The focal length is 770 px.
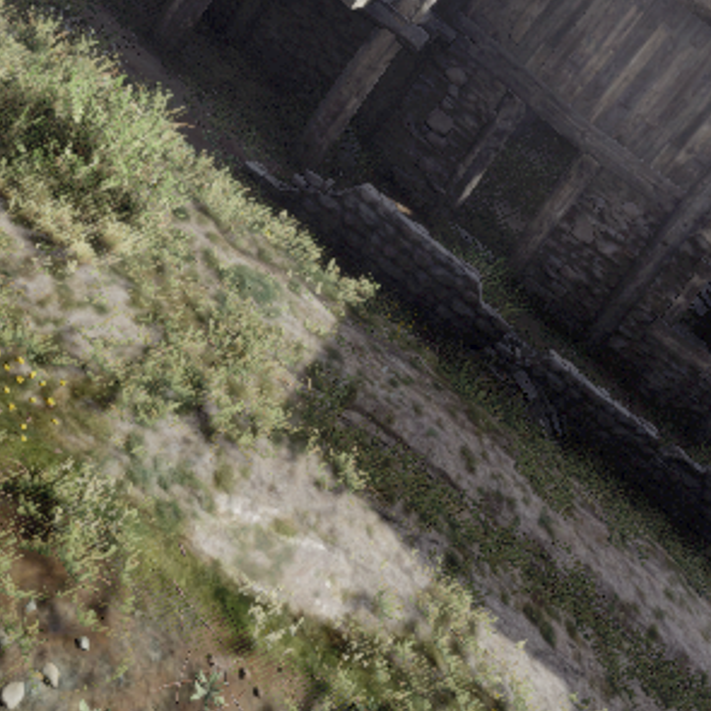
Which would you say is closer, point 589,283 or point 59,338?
point 59,338

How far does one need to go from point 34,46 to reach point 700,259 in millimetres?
9352

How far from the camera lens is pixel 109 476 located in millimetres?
4690

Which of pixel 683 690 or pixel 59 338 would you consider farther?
pixel 683 690

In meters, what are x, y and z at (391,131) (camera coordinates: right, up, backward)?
(0.61, 3.57, -11.93)

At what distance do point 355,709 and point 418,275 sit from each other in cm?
531

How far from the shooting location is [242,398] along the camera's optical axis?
591cm

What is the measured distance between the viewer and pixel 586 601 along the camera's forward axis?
677 centimetres

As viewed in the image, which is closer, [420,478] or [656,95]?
[420,478]

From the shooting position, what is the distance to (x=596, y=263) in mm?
11873

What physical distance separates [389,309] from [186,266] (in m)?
2.43

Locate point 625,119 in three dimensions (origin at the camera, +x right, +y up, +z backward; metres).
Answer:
(4.10, 3.58, -11.02)

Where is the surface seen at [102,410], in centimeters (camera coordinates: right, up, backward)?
(-154, -32, -504)

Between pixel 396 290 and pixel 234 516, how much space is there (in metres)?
4.38

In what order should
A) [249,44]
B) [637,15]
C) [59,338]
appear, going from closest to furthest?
[59,338] → [637,15] → [249,44]

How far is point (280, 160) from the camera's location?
9920 mm

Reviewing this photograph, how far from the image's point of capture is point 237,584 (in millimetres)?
4756

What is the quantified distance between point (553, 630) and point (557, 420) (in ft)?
11.4

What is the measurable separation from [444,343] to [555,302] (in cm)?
468

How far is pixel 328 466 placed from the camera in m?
5.95

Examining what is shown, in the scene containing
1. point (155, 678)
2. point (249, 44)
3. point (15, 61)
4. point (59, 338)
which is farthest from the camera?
point (249, 44)

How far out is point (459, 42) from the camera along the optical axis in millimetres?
11159

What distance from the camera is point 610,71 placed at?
35.5 feet
